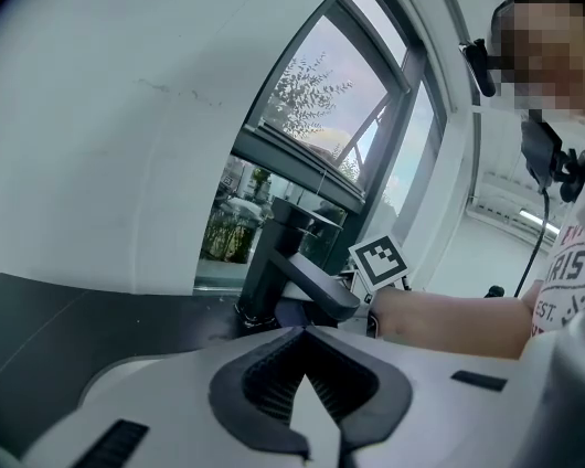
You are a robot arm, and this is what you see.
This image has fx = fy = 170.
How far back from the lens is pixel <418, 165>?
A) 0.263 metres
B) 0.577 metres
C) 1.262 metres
C)
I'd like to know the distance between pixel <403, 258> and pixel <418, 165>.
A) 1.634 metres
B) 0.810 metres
A)
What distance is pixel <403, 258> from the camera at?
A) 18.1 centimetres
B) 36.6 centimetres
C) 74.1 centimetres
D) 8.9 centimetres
A)
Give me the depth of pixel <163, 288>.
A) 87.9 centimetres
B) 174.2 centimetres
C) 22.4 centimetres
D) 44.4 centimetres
C)
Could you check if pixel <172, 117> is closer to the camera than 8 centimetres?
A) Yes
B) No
B)
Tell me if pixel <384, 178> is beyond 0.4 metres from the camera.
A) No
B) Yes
B)
